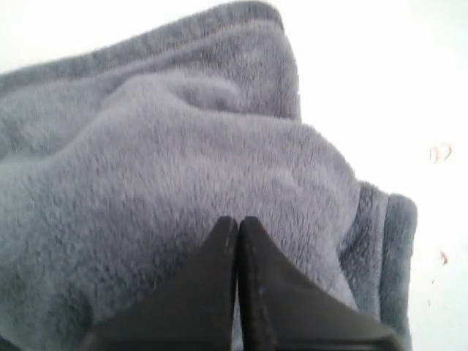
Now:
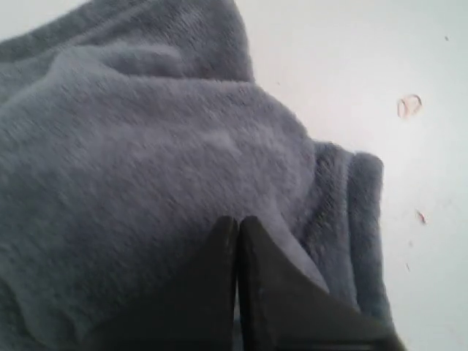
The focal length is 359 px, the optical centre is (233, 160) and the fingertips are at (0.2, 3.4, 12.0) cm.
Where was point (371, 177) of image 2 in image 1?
[407, 218]
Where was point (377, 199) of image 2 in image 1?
[411, 240]
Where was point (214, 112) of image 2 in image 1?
[275, 149]
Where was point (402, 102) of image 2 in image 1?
[434, 149]
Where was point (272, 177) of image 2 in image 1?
[329, 214]
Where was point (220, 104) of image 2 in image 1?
[280, 141]
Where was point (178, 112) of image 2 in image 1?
[245, 147]
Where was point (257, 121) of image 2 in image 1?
[313, 160]
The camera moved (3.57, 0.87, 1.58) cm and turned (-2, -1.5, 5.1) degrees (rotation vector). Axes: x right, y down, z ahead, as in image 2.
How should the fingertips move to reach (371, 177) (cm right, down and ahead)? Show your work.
In image 1: (407, 218)
Lens distortion: small
Corrected for the turn = (407, 218) rotated by (2, 1.5, -5.1) degrees = (422, 190)
Shift in x = 422 - 371 = 51 px
Pixels from centre = 422 - 233 = 189 px
Depth = (focal length · move right - pixels from centre · move ahead) / shift = (359 · 3.57 - 189 · 1.58) / 51 = (1281.63 - 298.62) / 51 = 983.01 / 51 = 19.3 cm
Right of the camera = (x - centre x) · depth / focal length = (371 - 233) · 19.3 / 359 = 7.4 cm
Down from the camera = (y - centre y) · depth / focal length = (177 - 160) · 19.3 / 359 = 0.9 cm
From the fingertips = (right, down, depth) - fingertips = (7.4, 0.9, 19.3) - (0.2, 3.4, 12.0) = (7.2, -2.5, 7.3) cm
Between the fingers? no
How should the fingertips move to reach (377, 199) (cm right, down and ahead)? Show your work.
In image 1: (411, 240)
Lens distortion: small
Corrected for the turn = (411, 240) rotated by (2, 1.5, -5.1) degrees = (428, 211)
Shift in x = 428 - 377 = 51 px
Pixels from centre = 428 - 233 = 195 px
Depth = (focal length · move right - pixels from centre · move ahead) / shift = (359 · 3.57 - 195 · 1.58) / 51 = (1281.63 - 308.1) / 51 = 973.53 / 51 = 19.1 cm
Right of the camera = (x - centre x) · depth / focal length = (377 - 233) · 19.1 / 359 = 7.7 cm
Down from the camera = (y - centre y) · depth / focal length = (199 - 160) · 19.1 / 359 = 2.1 cm
From the fingertips = (right, down, depth) - fingertips = (7.7, 2.1, 19.1) - (0.2, 3.4, 12.0) = (7.5, -1.3, 7.1) cm
Between the fingers? no
